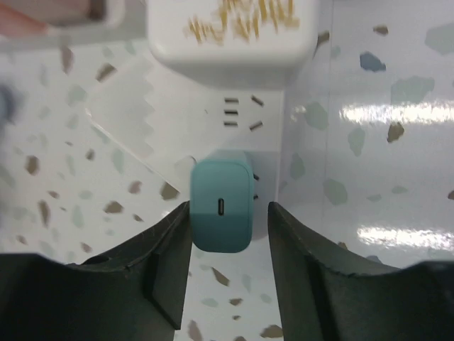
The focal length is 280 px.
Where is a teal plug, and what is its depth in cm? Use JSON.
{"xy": [221, 205], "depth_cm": 12.0}
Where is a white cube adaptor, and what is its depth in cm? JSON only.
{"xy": [238, 44], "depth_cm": 8.7}
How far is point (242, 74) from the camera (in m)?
0.106
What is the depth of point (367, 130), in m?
0.169
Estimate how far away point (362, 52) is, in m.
0.163
